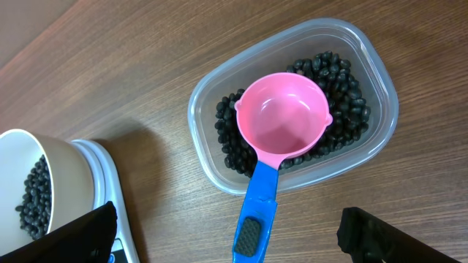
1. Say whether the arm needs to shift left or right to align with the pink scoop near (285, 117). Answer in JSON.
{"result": "right"}
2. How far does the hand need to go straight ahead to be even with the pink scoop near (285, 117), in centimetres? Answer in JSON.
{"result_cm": 14}
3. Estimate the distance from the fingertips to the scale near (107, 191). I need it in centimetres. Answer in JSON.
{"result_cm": 29}
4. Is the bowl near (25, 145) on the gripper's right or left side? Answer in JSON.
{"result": "left"}
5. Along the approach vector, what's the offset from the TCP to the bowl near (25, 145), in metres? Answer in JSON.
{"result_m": 0.21}
